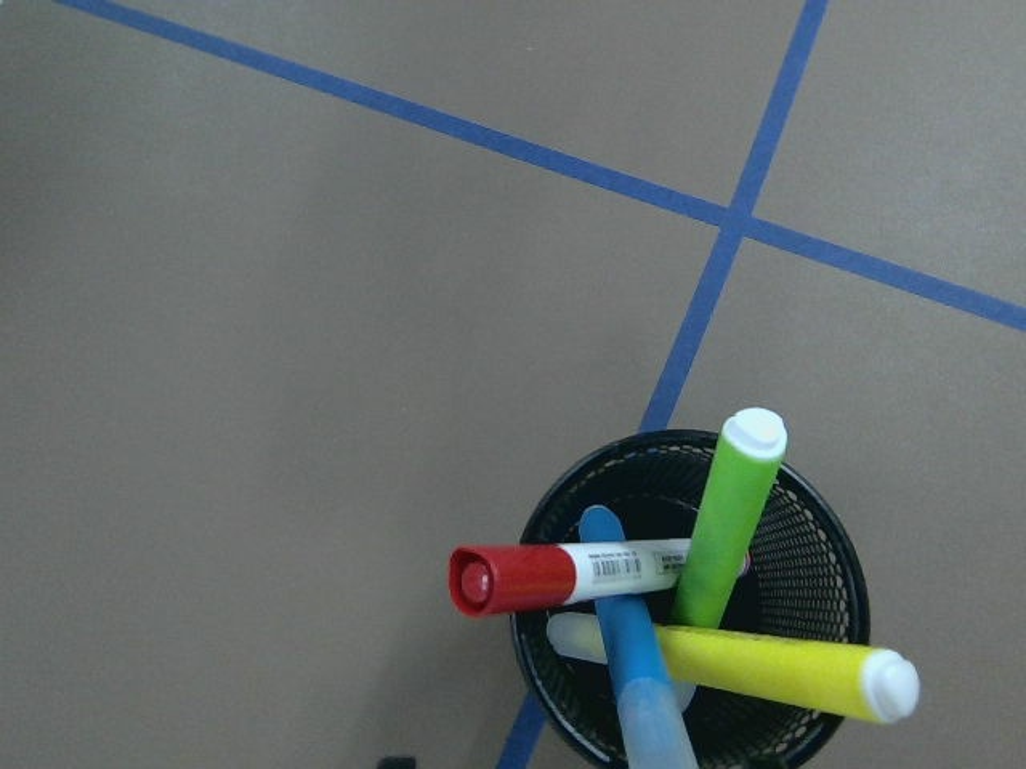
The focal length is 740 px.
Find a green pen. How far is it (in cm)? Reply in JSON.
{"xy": [754, 436], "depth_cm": 17.6}
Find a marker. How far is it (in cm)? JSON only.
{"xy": [845, 680], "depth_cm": 16.3}
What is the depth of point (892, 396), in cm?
29.3
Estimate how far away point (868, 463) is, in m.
0.29
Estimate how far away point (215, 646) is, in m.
0.29
